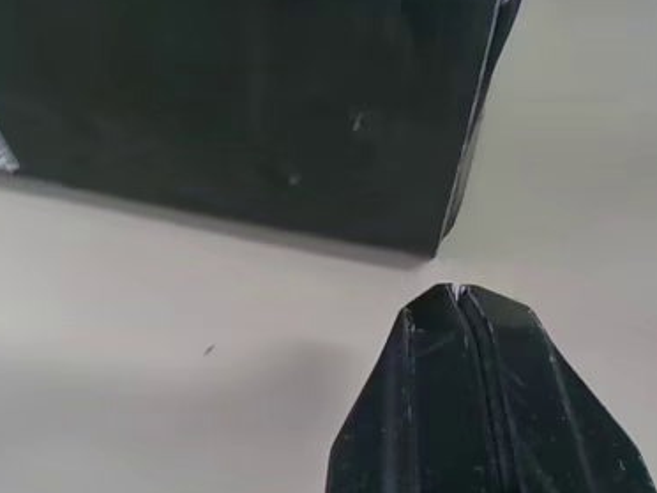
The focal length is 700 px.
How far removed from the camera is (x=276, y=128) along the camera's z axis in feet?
0.411

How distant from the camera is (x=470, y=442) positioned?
6.3cm

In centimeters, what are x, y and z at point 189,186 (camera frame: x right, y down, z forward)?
(-2.8, -1.2, 14.5)

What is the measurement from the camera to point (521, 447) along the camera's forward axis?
0.063 metres

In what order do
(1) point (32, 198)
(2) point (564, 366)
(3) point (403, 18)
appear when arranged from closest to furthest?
1. (2) point (564, 366)
2. (3) point (403, 18)
3. (1) point (32, 198)

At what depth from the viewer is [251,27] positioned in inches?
4.34

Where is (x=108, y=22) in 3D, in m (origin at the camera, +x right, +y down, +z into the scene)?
(-0.035, -0.036, 0.116)

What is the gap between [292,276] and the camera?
146 mm

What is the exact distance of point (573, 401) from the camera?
0.068 meters

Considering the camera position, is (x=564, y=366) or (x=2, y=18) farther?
(x=2, y=18)

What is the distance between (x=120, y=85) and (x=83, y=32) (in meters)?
0.011

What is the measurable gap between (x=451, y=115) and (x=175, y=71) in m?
0.047

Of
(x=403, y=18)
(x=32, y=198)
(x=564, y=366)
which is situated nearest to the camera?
(x=564, y=366)

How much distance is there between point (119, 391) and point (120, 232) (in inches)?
1.38

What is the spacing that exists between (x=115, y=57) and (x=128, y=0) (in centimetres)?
1.2

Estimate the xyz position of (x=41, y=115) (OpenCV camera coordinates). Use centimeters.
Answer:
(-5.3, -2.4, 13.7)

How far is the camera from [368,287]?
0.145 meters

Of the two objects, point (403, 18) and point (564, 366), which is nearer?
point (564, 366)

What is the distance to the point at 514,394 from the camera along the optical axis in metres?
0.068

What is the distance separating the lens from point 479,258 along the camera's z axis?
0.149 metres

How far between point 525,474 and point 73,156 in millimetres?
116

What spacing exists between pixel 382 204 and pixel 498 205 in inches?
1.36
